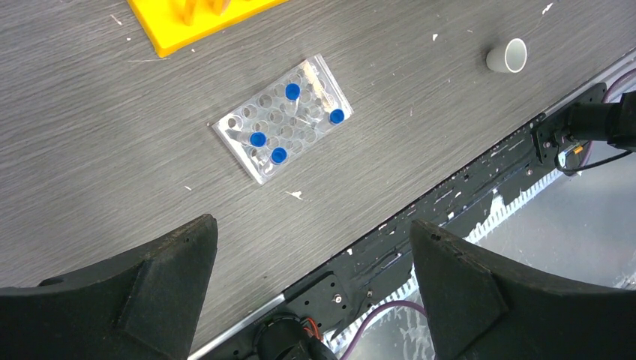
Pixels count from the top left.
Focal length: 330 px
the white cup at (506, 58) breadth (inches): 2.0
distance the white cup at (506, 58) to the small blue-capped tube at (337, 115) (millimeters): 303
